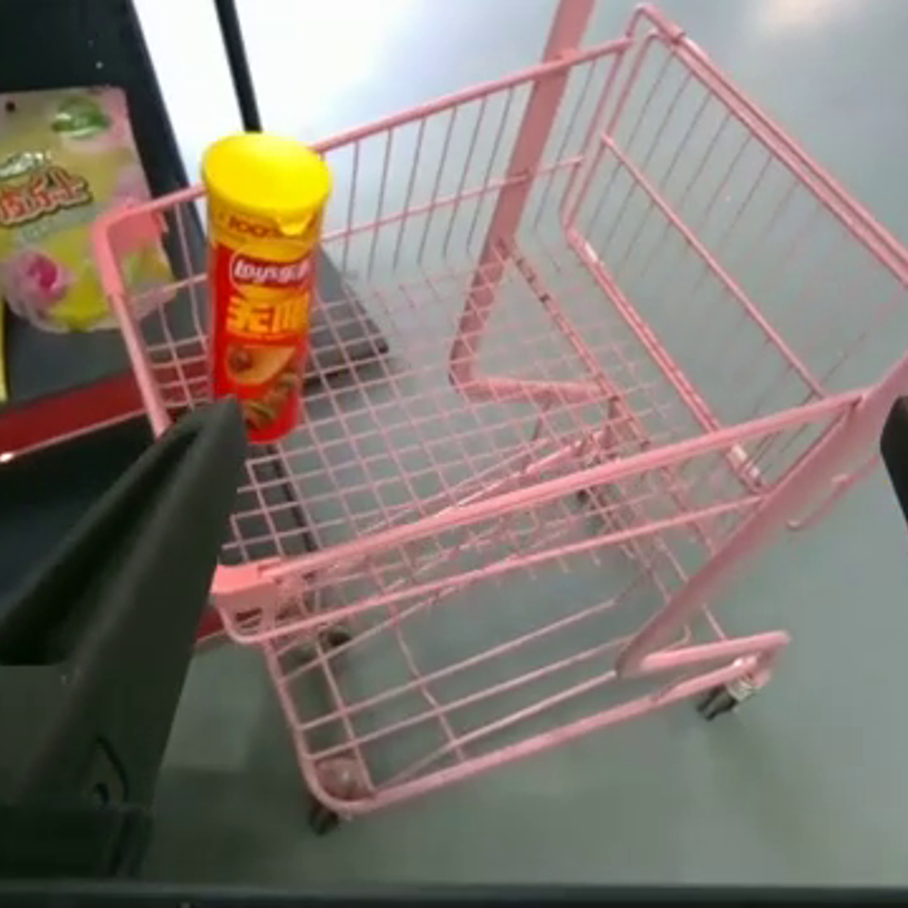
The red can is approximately six centimetres in width.
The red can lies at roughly forty-eight centimetres from the camera.
